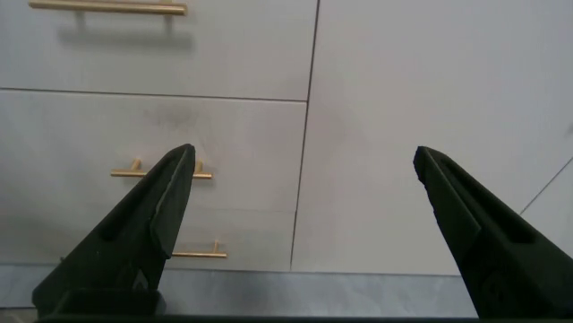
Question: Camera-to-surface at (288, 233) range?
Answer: 24.7 inches

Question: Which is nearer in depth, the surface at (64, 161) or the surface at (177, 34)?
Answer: the surface at (177, 34)

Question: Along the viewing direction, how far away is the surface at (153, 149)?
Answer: 17.4 inches

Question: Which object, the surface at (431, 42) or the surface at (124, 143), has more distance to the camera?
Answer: the surface at (124, 143)

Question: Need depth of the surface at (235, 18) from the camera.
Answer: 12.4 inches

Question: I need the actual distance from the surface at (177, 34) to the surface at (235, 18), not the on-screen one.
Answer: 2.7 inches

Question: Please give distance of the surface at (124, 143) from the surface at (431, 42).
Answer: 17.1 inches

